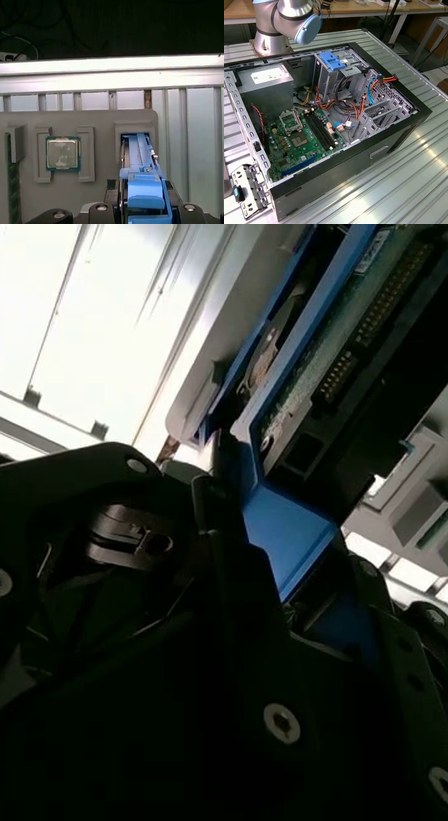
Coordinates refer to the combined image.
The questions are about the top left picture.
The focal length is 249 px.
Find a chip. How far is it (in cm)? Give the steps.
Position in the image: (62, 153)
Edge pixels: (46, 153), (80, 153)
Size in pixels = 80 − 46 = 34 px
Physical size ≈ 3.6 cm
Depth = focal length × physical size / size in pixels = 249 × 3.6 / 34 = 26.4 cm
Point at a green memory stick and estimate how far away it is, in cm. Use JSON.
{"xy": [13, 179], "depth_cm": 25.9}
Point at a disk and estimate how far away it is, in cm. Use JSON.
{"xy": [142, 183], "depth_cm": 12.7}
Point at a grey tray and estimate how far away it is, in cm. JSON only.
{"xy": [96, 123], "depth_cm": 27.3}
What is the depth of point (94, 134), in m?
0.273
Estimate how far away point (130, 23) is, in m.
1.100
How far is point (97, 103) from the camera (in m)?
0.281
